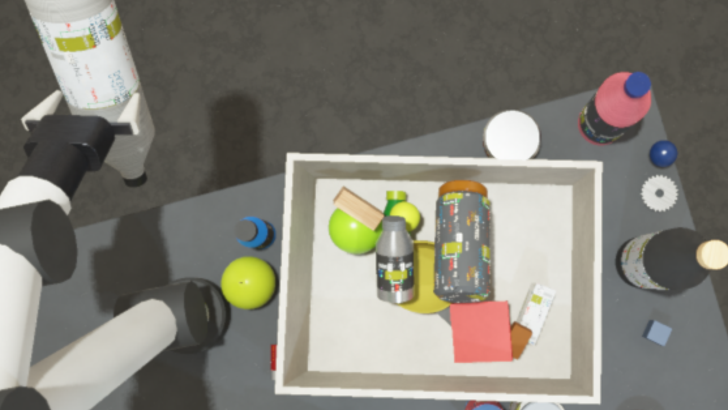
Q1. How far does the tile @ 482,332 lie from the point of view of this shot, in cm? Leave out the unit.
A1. 97.1

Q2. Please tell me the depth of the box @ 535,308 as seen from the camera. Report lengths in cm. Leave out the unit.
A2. 98.3

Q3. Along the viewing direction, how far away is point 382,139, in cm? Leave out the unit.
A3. 181.6

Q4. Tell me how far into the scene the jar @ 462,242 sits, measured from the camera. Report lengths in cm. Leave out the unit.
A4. 89.6

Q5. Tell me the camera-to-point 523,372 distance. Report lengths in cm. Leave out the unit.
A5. 104.3

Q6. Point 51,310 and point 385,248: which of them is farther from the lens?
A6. point 51,310

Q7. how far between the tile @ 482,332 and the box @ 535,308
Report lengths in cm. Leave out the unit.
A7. 8.3

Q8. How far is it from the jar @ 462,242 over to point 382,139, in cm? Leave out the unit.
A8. 94.7

